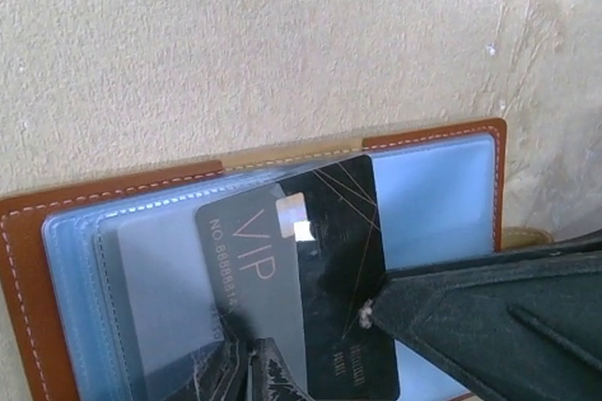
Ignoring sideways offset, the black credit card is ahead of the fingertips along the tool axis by 25 millimetres.
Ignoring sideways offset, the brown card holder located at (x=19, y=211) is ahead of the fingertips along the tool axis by 11 millimetres.
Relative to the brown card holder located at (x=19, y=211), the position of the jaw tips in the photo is lower.
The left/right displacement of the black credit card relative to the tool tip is 11 millimetres to the right.
